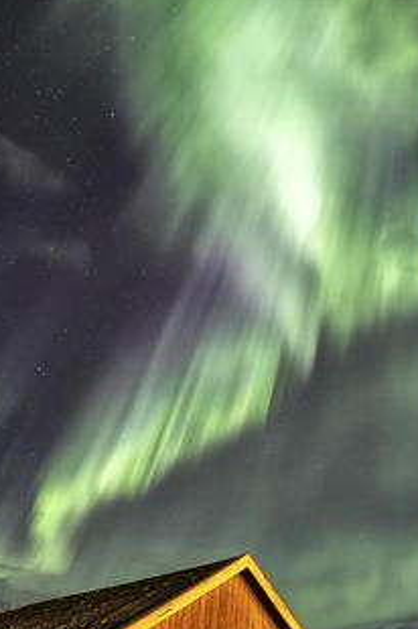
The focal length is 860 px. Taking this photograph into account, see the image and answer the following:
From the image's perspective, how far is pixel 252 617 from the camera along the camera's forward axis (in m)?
17.5

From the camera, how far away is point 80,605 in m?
19.2

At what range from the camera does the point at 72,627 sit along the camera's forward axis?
54.6ft

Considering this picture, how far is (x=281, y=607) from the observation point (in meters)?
17.7

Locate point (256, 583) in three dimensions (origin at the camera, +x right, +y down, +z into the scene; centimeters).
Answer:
(100, 571, 1762)

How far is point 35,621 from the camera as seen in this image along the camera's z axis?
19.4 m

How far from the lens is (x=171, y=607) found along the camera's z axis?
15.7m

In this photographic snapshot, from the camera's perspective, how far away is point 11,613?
2235 cm

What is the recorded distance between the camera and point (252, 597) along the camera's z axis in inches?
700

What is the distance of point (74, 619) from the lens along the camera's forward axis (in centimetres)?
1753
